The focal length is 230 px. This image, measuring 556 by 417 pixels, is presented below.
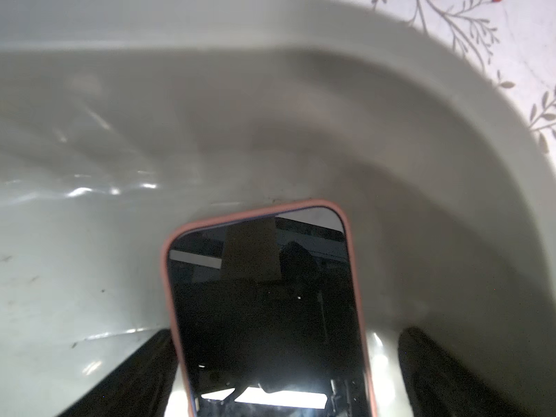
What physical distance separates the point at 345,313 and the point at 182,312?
6.3cm

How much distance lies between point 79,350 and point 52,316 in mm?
16

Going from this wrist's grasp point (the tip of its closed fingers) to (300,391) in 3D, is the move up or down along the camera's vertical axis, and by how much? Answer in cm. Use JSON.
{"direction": "down", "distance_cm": 1.8}

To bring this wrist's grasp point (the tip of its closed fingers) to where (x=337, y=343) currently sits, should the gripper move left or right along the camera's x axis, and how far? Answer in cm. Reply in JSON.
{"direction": "right", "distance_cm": 2.0}

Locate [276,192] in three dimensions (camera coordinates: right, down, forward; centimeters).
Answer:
(0.0, -0.6, 9.3)

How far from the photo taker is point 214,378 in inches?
3.57

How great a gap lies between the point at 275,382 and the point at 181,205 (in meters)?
0.07

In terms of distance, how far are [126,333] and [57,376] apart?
2.9 cm

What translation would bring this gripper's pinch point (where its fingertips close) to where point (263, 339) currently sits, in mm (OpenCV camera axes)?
(-9, -3, -5)

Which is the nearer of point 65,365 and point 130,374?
point 130,374

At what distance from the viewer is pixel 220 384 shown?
0.09m

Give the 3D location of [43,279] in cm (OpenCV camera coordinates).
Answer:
(-8.7, 2.5, 9.0)

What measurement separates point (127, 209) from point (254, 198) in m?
0.05

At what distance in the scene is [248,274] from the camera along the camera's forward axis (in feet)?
0.30

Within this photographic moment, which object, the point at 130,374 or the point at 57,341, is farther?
the point at 57,341

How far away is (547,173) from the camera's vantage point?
0.11 m

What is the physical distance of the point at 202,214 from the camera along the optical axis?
9.2 centimetres

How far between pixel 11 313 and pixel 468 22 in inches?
8.63

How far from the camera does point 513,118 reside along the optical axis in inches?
4.24

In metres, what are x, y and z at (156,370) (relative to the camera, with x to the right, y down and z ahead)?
(-0.042, 0.053, 0.083)

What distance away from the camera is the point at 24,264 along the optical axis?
3.50 inches

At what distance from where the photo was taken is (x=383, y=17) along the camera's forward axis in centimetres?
10.0

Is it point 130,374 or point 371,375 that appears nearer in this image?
point 130,374

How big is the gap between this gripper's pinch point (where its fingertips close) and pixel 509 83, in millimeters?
150

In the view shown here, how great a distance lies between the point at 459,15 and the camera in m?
0.10
